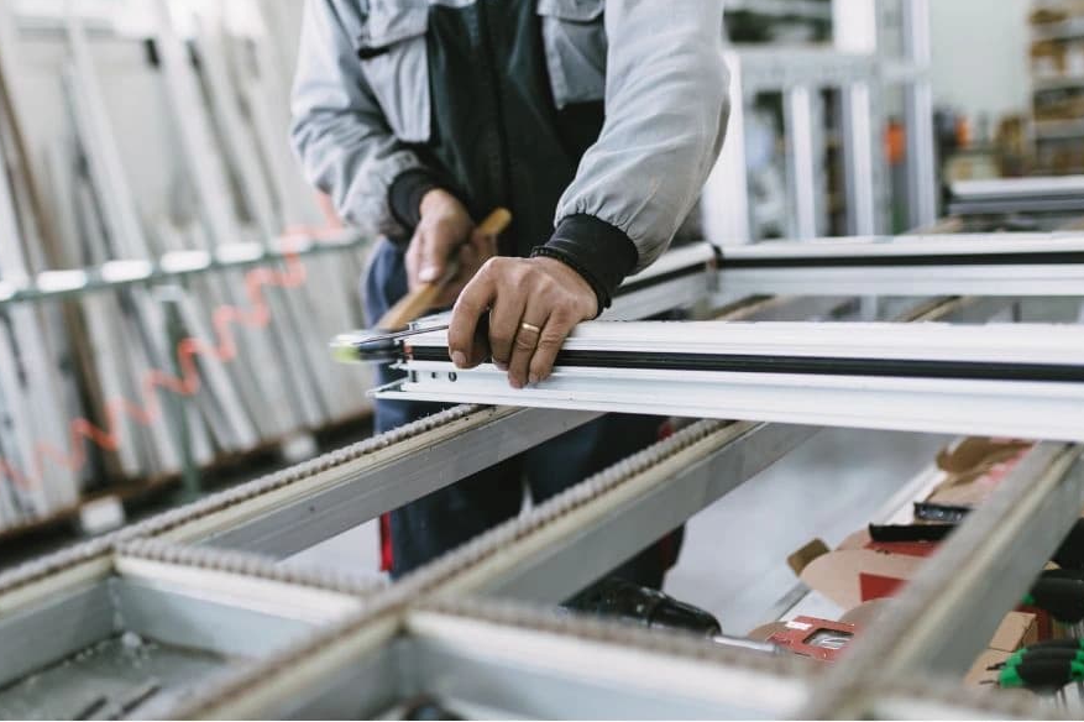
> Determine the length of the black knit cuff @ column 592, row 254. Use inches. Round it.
about 4 inches
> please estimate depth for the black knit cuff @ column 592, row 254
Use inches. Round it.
about 77 inches
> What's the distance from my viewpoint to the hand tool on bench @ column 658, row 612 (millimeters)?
about 1917 millimeters
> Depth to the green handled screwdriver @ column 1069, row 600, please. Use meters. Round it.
about 1.93 meters
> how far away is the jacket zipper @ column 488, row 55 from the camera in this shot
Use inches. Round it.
about 94 inches
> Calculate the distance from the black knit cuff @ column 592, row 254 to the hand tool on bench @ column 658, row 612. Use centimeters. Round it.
about 42 centimeters
